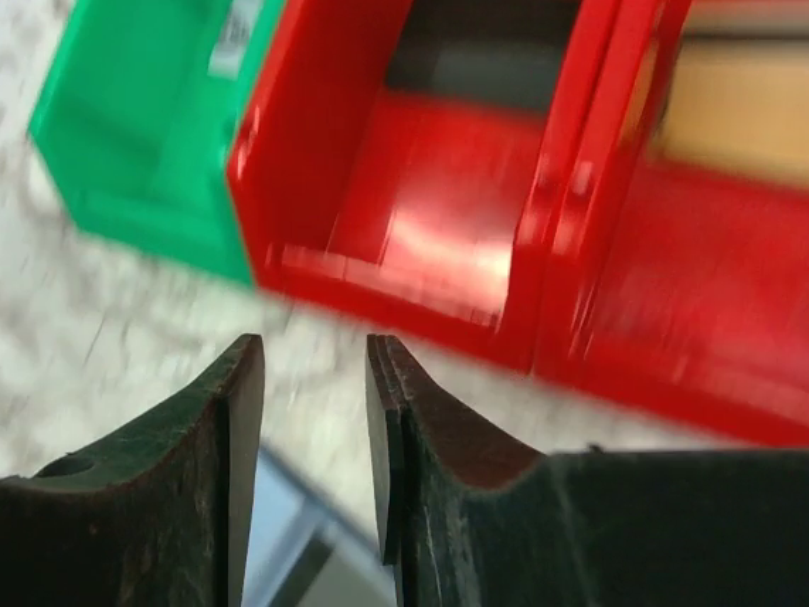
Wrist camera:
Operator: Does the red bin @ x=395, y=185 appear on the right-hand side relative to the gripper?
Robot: yes
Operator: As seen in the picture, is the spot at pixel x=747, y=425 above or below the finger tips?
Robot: below
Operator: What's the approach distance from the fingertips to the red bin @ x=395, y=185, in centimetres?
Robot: 12.9 cm
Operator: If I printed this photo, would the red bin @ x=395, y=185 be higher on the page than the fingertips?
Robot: yes
